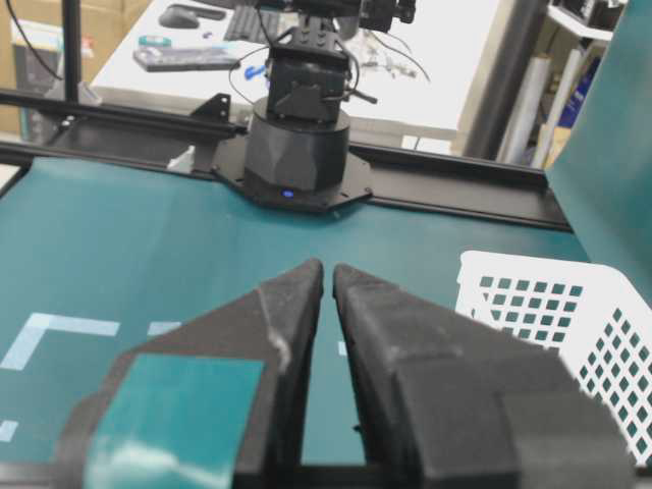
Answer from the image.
**Question:** Depth-wise, the spot at (215,282) or the basket located at (555,326): which comes first?
**Answer:** The basket located at (555,326).

**Question:** What distance is the spot at (201,363) from the camera at? Answer in cm. Round it.
**Answer:** 9 centimeters.

**Question:** What distance separates the spot at (37,397) from the camera? Answer in cm. Round it.
**Answer:** 49 centimeters.

**Question:** Which one is closer up, the spot at (365,96) or the spot at (139,327)?
**Answer:** The spot at (139,327).

